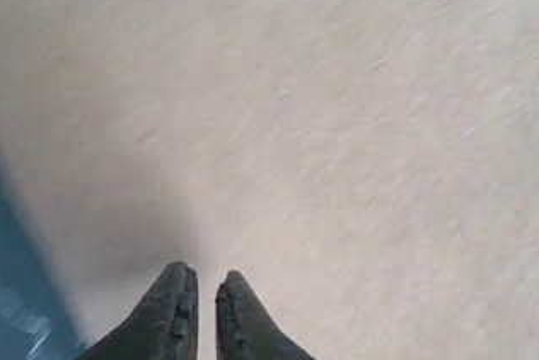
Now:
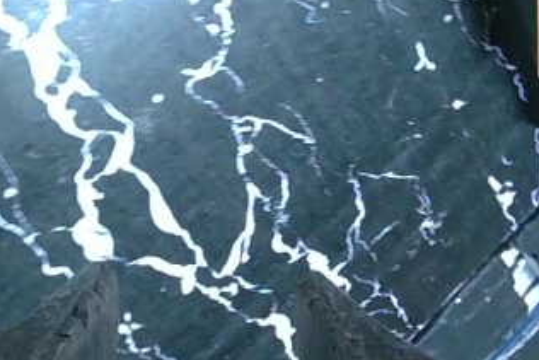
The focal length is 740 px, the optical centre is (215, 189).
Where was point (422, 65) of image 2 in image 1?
out of view
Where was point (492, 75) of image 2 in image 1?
out of view
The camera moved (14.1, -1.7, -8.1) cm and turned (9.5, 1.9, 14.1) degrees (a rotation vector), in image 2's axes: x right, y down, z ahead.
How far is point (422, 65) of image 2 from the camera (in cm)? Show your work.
In image 1: out of view, so can't triangulate
Estimated depth ≈ 31.9 cm
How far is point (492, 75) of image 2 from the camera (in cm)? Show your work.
In image 1: out of view, so can't triangulate
Estimated depth ≈ 34.2 cm
